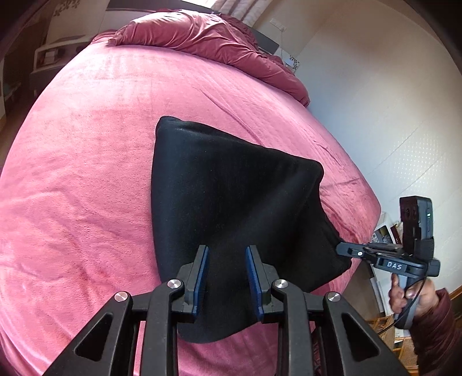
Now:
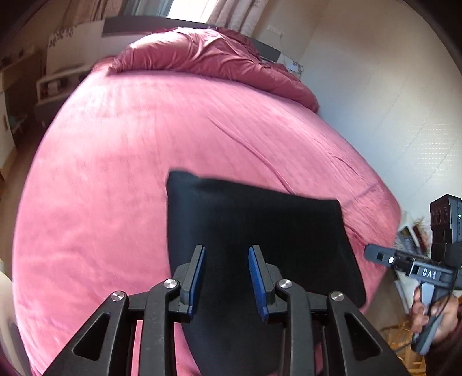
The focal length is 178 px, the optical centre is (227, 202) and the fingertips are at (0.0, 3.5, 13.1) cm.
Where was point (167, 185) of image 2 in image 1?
[156, 131]
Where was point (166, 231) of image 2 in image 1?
[151, 173]
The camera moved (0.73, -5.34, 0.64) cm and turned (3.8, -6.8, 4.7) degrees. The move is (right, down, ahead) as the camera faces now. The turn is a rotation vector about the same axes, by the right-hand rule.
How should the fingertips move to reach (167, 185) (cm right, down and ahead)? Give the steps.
Same point in image 1: (156, 131)
Lens distortion: too large to triangulate
Depth ~ 26.9 cm
Right of the camera ~ -9.6 cm
Down from the camera ~ -2.7 cm
Offset = (right, down, depth) - fingertips = (-9.6, -2.7, 26.9) - (0.0, 3.5, 13.1) = (-9.6, -6.2, 13.8) cm
Between the fingers? no
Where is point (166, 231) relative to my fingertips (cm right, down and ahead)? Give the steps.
Same point in image 1: (151, 173)
Lens distortion: small
Without the rotation = (151, 173) rotated by (-3.8, 6.8, -4.7) degrees = (174, 191)
Parallax in y = 191 - 231 = -40 px
Pixels from centre = 191 - 202 = -11 px
Depth = (focal length * move down - pixels from centre * move ahead) / parallax = (178 * (-5.34) - (-11) * 0.64) / (-40) = (-950.52 - (-7.04)) / (-40) = -943.48 / (-40) = 23.6 cm
Right of the camera ~ -8.5 cm
Down from the camera ~ 4.0 cm
Offset = (right, down, depth) - fingertips = (-8.5, 4.0, 23.6) - (0.0, 3.5, 13.1) = (-8.5, 0.5, 10.5) cm
Between the fingers? no
